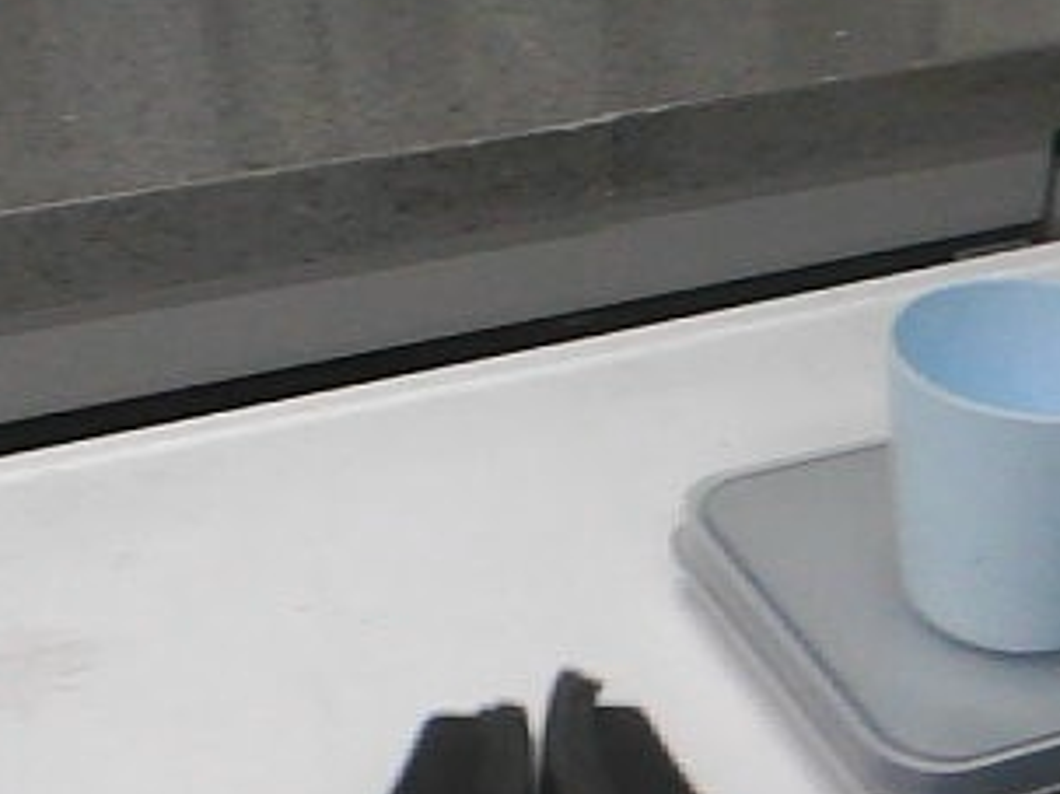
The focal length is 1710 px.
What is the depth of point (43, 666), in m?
0.531
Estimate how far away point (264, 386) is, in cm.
66.5
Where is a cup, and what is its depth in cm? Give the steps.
Location: (1026, 463)
Opposite edges: (1039, 281), (1039, 652)
Size in pixels = 652 - 281 = 371 px
Real size ~ 10.2 cm
Depth = focal length * real size / size in pixels = 1710 * 10.2 / 371 = 47.0 cm
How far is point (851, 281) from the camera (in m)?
0.750
